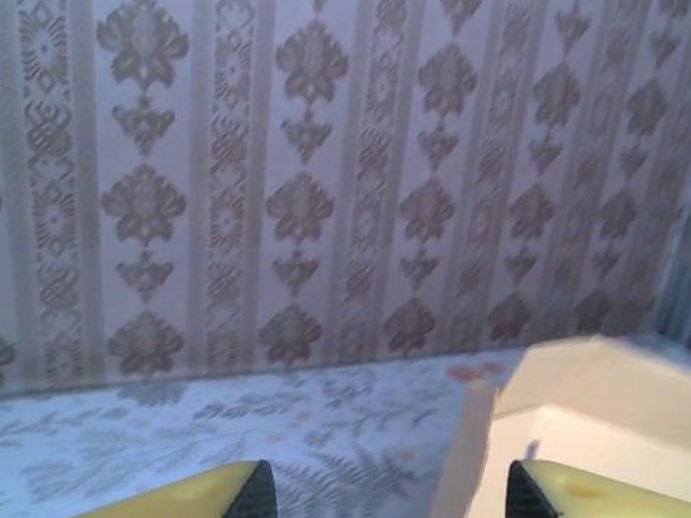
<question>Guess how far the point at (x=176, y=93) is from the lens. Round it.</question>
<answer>The depth is 49 cm.</answer>
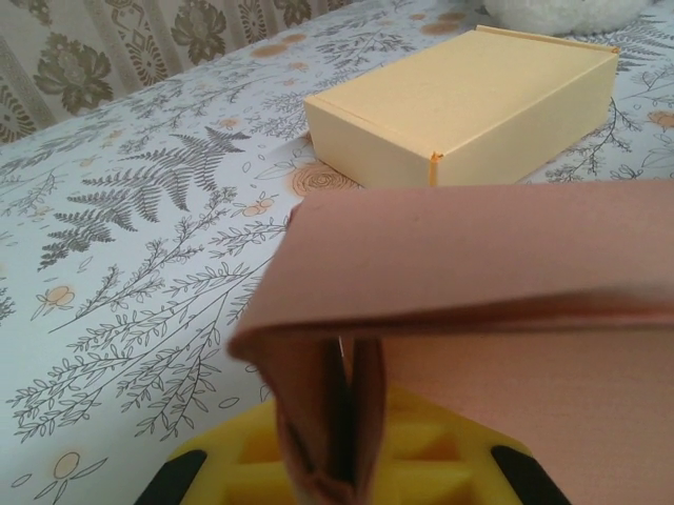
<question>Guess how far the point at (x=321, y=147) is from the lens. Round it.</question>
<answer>The depth is 25 cm.</answer>
